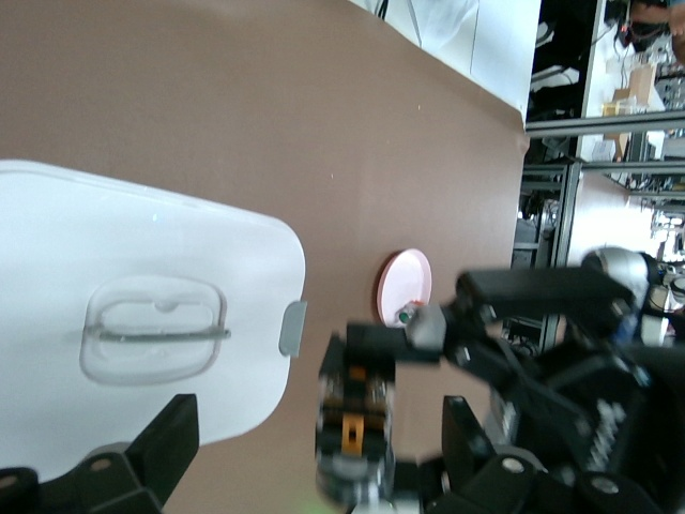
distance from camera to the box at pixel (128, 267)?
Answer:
342 mm
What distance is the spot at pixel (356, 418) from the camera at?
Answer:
220 mm
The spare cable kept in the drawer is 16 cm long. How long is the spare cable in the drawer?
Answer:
The spare cable is 16 cm long.
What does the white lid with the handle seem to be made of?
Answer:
White plastic
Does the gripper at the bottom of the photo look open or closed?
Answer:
The gripper looks open, with a wide gap between its black fingers.
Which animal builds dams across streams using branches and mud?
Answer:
Beavers build dams across streams using branches and mud.
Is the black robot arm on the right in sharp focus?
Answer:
No, parts of the robot arm look somewhat blurry.
